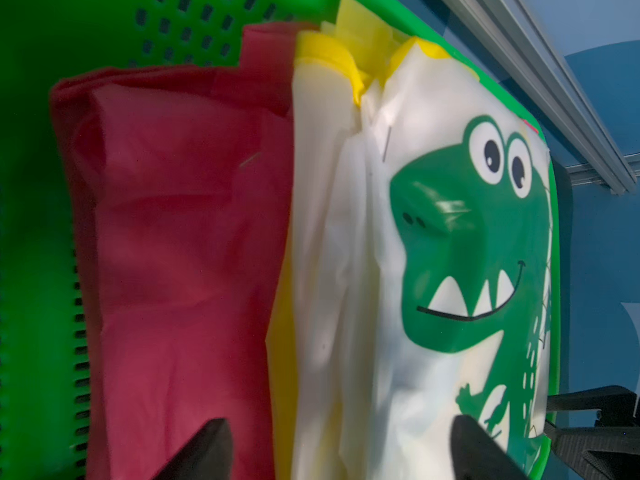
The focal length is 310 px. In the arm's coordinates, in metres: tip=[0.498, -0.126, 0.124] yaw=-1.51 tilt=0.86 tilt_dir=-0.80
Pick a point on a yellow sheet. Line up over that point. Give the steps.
Yellow sheet: pixel (352, 66)
Where the gripper would land: (345, 406)
Offset right in the image ≈ 0.001 m
Offset up in the image ≈ 0.100 m
Image right, in the arm's axes = (cos(yaw), sin(yaw)) = (cos(-1.51), sin(-1.51)) = (0.061, -0.998)
Image up, in the arm's axes = (-sin(yaw), cos(yaw)) = (0.998, 0.061)
Move = offset right × image right + offset up × image up = 0.001 × (0.061, -0.998) + 0.100 × (0.998, 0.061) = (0.100, 0.005) m
Goal = tip + move = (0.498, -0.126) + (0.100, 0.005) = (0.598, -0.121) m
Distance to move = √(0.100² + 0.005²) = 0.100 m
Lined up before moving (within 0.02 m)? 0.100 ≥ 0.02, so no
